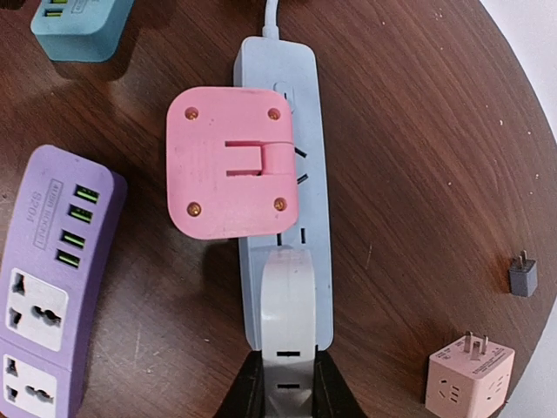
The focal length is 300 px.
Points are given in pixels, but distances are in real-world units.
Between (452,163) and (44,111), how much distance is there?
305mm

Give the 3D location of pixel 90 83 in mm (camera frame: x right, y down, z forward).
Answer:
(-114, -73, 138)

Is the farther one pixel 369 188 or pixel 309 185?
pixel 369 188

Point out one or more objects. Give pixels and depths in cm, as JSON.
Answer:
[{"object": "light blue power strip", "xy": [287, 78], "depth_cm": 15.1}, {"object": "white plug", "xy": [287, 322], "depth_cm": 8.3}]

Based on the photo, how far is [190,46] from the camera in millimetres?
158

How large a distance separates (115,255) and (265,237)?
3.29 inches

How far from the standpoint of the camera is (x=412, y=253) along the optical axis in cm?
20.8

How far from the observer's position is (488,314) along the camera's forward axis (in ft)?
0.811

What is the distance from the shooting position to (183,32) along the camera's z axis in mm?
157

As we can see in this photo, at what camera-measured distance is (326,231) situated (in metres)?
0.149

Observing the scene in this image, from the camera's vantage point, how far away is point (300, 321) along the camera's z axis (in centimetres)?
8.3

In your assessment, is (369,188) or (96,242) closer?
(96,242)

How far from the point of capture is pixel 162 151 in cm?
15.3

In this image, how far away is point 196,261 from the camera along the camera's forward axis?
15.7 centimetres

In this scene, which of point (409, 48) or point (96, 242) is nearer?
point (96, 242)

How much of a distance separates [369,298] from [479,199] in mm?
155

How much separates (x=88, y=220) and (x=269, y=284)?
0.295 feet

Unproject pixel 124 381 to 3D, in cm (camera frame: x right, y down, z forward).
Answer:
(-9.5, 10.5, 13.8)
